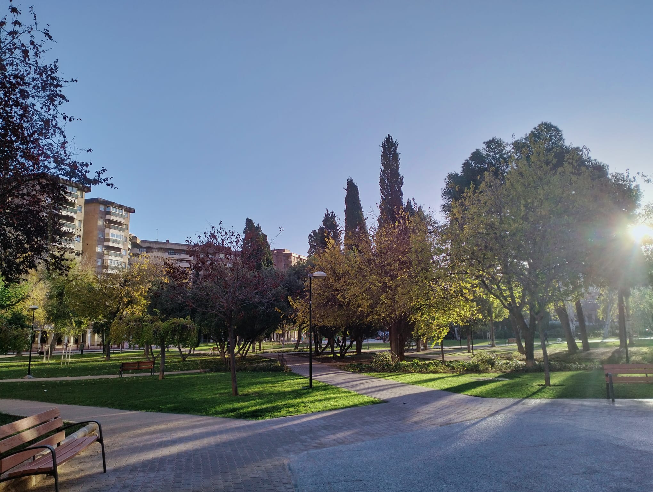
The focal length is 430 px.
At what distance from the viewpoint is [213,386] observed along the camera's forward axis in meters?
16.3

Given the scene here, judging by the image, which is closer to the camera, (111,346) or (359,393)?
(359,393)

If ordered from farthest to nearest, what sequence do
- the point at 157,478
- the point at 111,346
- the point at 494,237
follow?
1. the point at 111,346
2. the point at 494,237
3. the point at 157,478

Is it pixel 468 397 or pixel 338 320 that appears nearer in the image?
pixel 468 397

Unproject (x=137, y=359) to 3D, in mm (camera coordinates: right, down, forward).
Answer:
(-16419, 9813, 37625)

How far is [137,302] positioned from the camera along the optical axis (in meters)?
38.5

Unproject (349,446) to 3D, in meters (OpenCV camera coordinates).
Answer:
(0.39, 3.37, 7.32)

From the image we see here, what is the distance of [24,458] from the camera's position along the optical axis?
506cm

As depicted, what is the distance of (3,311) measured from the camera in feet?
115

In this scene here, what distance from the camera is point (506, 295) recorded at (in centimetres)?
2316

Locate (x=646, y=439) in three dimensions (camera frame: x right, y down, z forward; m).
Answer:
(5.22, 3.15, 7.07)

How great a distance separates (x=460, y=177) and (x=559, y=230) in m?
19.9

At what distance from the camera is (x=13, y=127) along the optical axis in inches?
330

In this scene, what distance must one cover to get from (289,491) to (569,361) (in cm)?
2490

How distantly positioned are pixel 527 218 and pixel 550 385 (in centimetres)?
609

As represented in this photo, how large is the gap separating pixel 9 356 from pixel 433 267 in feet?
152

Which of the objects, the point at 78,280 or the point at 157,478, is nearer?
the point at 157,478

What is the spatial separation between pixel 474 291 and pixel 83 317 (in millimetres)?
32548

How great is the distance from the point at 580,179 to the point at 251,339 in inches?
859

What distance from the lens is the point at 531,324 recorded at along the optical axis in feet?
75.5

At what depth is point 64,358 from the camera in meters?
37.8

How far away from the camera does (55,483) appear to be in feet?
16.3

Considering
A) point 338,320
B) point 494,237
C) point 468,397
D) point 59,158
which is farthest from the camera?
point 338,320
